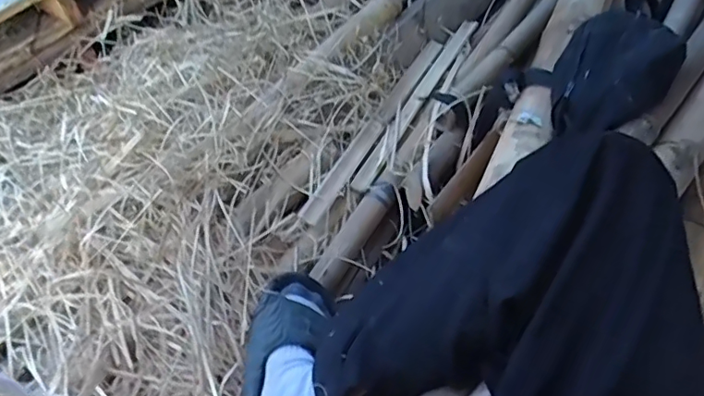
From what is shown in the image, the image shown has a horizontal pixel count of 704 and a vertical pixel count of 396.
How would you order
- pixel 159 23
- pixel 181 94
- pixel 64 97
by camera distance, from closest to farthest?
pixel 181 94 → pixel 64 97 → pixel 159 23

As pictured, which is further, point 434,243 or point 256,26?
point 256,26

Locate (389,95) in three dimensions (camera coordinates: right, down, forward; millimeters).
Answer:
(65, -176, 953)

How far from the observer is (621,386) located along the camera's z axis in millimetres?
465

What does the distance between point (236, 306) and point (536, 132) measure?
433 mm

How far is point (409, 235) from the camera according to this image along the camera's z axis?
833 mm

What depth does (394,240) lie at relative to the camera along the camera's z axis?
2.657ft

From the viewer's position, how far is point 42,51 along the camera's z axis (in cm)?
111.9

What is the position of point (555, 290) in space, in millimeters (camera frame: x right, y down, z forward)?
(164, 75, 443)

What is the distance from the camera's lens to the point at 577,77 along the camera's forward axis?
673 millimetres

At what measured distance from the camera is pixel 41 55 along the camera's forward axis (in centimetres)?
111.7

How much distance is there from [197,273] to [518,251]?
408 millimetres

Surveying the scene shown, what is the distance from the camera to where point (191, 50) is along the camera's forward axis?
974 mm

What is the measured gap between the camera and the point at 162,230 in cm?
72.7

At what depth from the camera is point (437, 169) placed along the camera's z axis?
0.837 metres

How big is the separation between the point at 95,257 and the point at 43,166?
233 mm

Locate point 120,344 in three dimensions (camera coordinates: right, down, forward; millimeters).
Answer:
(-266, 168, 633)

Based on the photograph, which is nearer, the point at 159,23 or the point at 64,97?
the point at 64,97

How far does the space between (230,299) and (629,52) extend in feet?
1.881

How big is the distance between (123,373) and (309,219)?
0.306 meters

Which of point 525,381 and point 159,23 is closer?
point 525,381

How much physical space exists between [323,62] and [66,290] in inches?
20.47

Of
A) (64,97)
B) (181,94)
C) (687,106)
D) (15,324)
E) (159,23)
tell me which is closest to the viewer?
(15,324)
